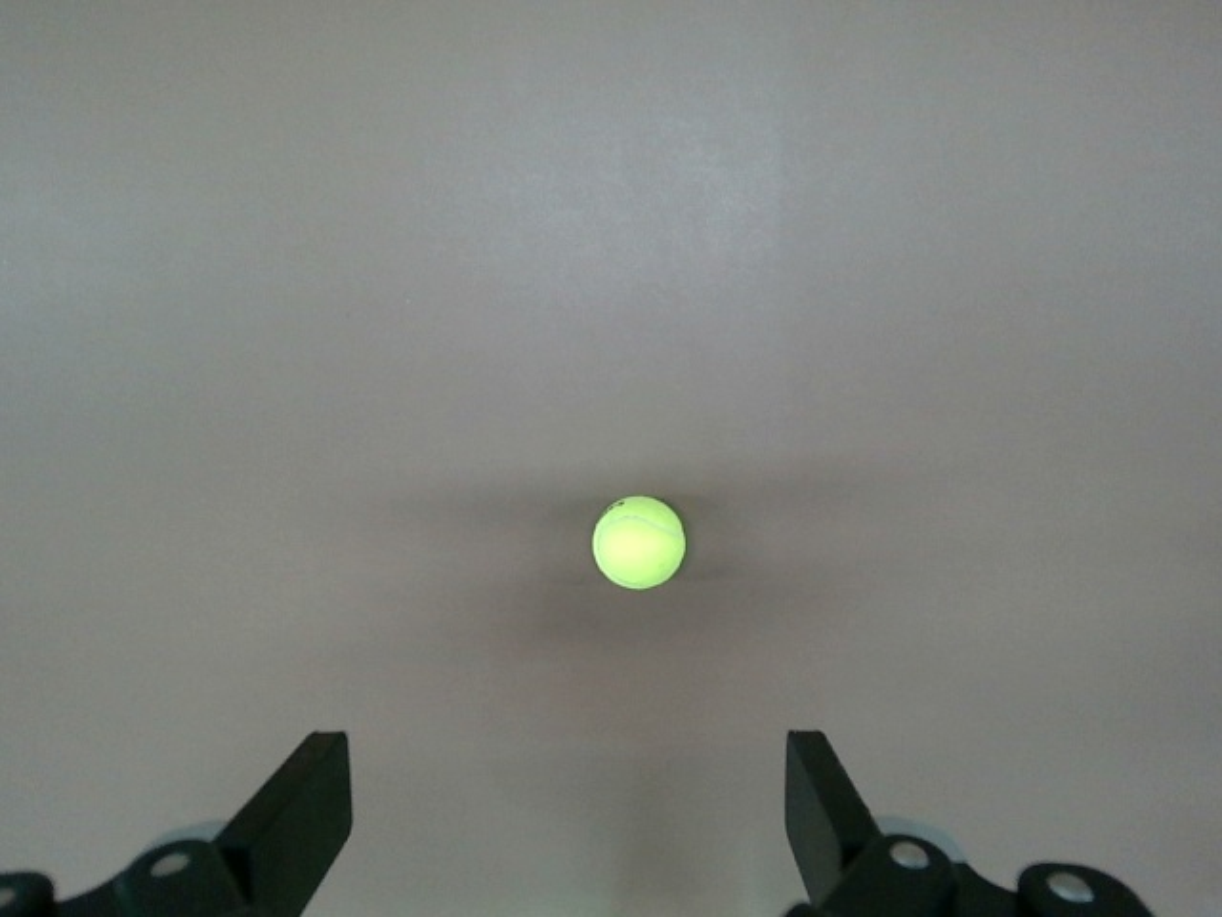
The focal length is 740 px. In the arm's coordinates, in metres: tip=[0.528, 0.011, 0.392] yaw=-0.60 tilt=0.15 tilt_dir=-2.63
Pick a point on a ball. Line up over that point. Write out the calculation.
Ball: at (638, 533)
Going straight down, the gripper lands at: (637, 434)
Error right in the image ~ 0.003 m
Error up in the image ~ -0.059 m
Image right, in the arm's axes = (cos(yaw), sin(yaw)) = (cos(-0.60), sin(-0.60)) = (0.825, -0.565)
Image up, in the arm's axes = (-sin(yaw), cos(yaw)) = (0.565, 0.825)
Move = error right * image right + error up * image up = 0.003 * (0.825, -0.565) + (-0.059) * (0.565, 0.825) = (-0.031, -0.050) m
Goal = tip + move = (0.528, 0.011) + (-0.031, -0.050) = (0.497, -0.039) m
Distance to move = sqrt((-0.031)**2 + (-0.050)**2) = 0.059 m
Lined up before the move (within 0.02 m)? 0.059 >= 0.02, so no
